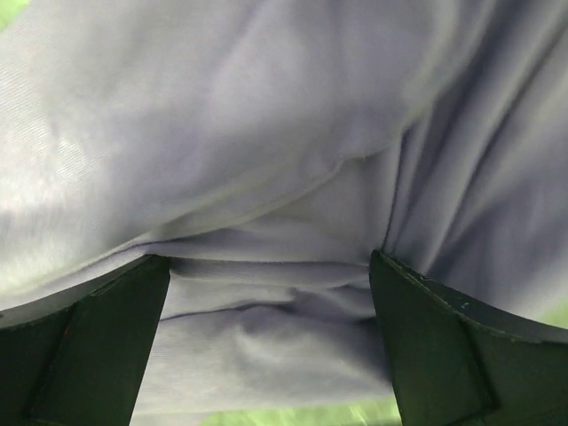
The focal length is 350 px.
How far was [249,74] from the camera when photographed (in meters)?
0.106

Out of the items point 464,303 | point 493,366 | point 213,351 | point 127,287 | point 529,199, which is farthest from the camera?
point 213,351

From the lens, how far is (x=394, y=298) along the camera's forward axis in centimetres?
11.5

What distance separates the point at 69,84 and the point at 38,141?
0.98 inches

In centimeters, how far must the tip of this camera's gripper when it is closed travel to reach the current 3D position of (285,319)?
3.3

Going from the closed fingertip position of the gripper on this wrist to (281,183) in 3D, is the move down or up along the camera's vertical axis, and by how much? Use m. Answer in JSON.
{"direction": "up", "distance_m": 0.029}

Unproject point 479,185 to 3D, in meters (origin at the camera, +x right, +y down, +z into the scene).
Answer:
(0.074, -0.011, 0.130)

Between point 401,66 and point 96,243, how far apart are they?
125 millimetres

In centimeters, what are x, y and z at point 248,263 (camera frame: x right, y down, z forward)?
(-1.4, 2.0, 14.4)

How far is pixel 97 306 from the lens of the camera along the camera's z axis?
91 mm

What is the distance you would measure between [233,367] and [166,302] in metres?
0.047

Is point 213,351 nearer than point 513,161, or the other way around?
point 513,161

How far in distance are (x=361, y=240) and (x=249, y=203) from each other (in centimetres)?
4.8

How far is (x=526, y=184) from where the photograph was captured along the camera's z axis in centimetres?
12.9

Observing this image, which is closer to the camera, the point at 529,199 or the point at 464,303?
the point at 464,303

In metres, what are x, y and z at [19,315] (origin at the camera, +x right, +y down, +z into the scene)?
(-0.058, 0.022, 0.075)

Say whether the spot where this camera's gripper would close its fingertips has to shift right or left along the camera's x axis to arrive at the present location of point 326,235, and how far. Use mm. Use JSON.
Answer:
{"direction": "right", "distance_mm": 23}

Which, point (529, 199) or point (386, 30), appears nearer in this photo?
point (386, 30)

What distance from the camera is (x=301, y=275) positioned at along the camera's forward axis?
0.144 metres

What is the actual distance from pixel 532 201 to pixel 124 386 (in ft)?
0.518

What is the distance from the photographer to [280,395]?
174 mm

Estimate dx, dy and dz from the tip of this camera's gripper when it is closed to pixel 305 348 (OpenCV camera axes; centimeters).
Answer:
(1.7, 4.4, 1.2)

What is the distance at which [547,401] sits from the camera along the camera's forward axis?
0.175ft

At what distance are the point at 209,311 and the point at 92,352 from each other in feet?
0.243

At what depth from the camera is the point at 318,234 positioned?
138 millimetres

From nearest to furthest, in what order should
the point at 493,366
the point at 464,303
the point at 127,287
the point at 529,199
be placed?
the point at 493,366 → the point at 464,303 → the point at 127,287 → the point at 529,199

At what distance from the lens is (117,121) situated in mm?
115
